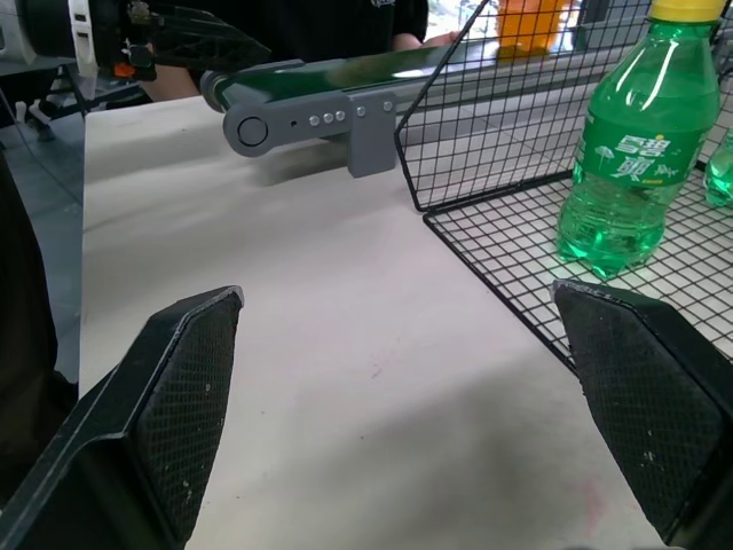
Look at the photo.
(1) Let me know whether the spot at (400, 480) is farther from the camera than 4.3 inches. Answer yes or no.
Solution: yes
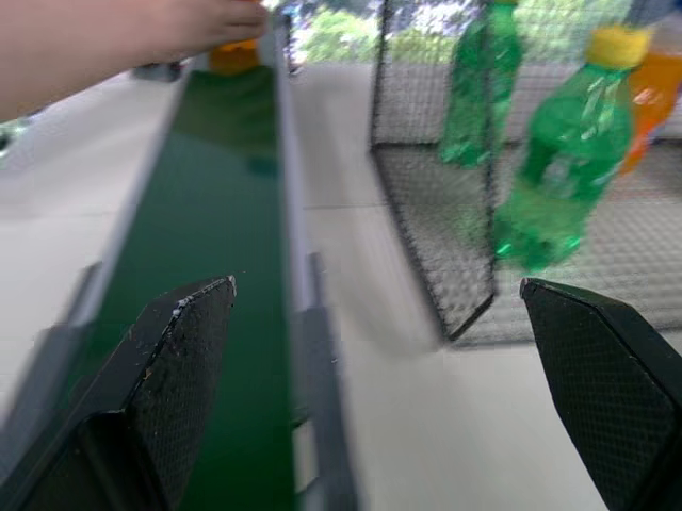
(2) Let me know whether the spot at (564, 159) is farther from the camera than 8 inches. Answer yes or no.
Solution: yes
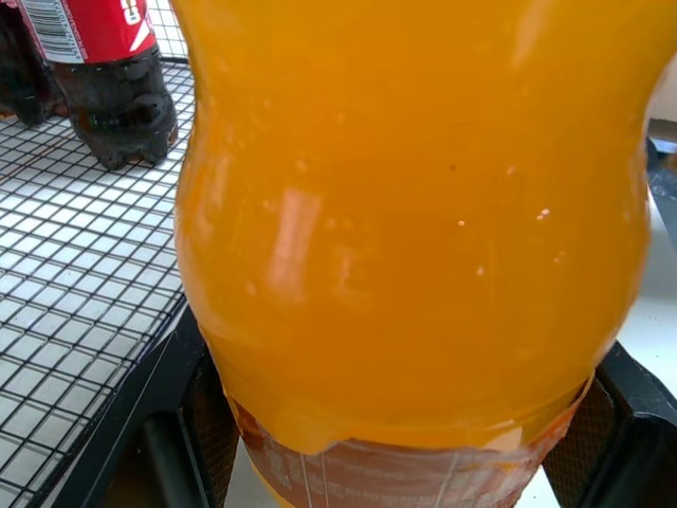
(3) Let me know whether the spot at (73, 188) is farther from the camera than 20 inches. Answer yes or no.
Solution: no
